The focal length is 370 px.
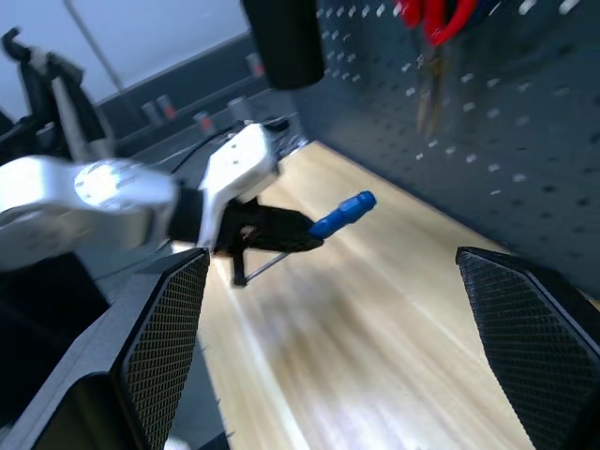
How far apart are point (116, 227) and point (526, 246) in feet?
1.07

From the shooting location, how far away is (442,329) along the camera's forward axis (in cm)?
30.2

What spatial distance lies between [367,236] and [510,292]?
34.4 cm

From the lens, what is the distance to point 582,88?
7.88 inches

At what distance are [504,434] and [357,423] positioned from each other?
0.315 feet

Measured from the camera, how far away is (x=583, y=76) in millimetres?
197

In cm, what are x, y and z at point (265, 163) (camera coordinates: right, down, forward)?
(-2.0, -4.3, 25.6)

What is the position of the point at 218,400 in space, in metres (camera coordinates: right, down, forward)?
(-0.068, 0.154, 0.324)

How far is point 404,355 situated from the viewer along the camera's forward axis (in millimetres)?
297

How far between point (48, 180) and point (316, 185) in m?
0.37

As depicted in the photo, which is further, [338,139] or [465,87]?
[338,139]

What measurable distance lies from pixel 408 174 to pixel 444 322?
0.610ft

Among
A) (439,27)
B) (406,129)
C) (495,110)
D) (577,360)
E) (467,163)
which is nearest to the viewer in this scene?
(577,360)

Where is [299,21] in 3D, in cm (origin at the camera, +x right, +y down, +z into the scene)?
(0.4, -18.1, 32.5)

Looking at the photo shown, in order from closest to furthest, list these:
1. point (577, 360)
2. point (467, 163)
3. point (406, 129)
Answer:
point (577, 360) → point (467, 163) → point (406, 129)

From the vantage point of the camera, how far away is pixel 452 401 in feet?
0.85

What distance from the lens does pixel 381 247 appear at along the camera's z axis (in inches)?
15.77

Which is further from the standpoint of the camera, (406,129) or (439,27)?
(406,129)

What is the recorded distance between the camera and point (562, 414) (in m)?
0.07

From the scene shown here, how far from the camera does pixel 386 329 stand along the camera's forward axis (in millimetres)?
321

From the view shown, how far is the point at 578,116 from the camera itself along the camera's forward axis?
0.692 feet

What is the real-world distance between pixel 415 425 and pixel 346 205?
17.8 cm

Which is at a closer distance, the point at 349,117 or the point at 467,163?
the point at 467,163
